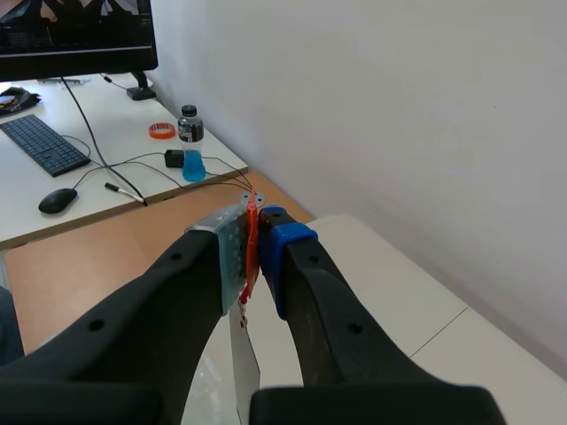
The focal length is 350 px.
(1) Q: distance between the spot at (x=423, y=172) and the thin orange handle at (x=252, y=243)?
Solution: 23.5 inches
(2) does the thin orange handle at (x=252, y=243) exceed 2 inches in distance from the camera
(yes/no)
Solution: Yes
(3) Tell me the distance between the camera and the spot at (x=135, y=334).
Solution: 2.6 inches
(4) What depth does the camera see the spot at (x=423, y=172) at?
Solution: 25.7 inches
